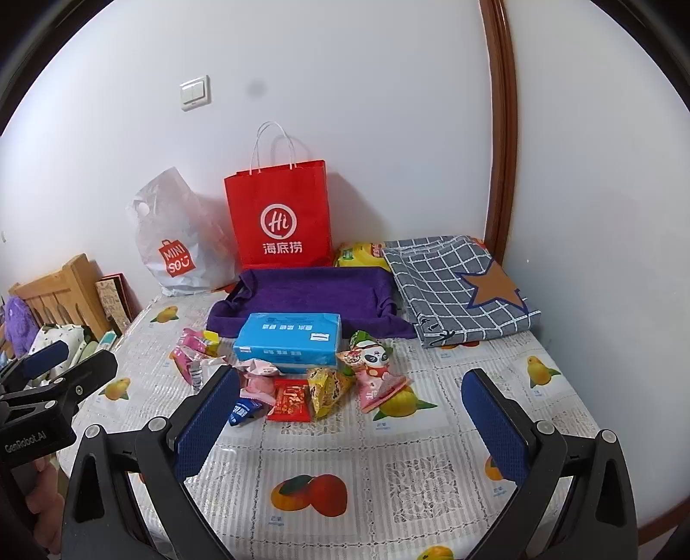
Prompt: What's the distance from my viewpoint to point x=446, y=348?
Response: 418 millimetres

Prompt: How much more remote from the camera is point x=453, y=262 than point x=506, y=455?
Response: 538 millimetres

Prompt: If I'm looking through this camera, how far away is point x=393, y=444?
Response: 275 millimetres

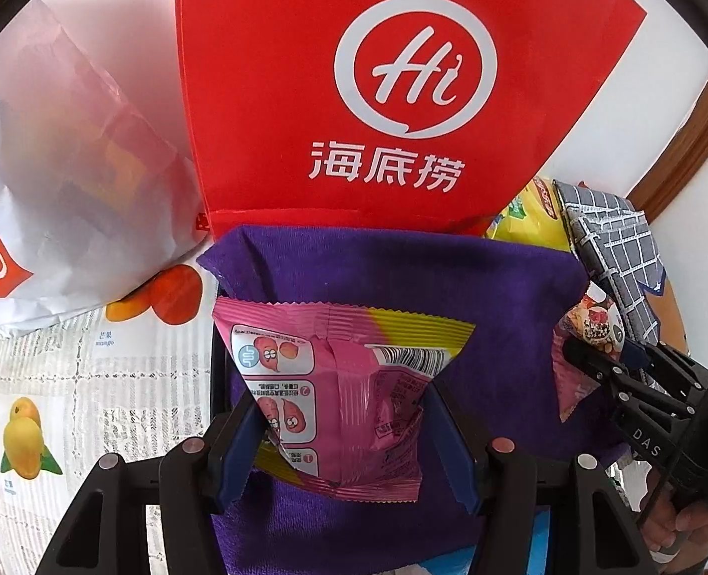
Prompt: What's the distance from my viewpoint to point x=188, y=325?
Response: 186 millimetres

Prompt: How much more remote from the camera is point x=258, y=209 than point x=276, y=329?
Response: 87 millimetres

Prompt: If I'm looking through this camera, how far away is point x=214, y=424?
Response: 78 millimetres

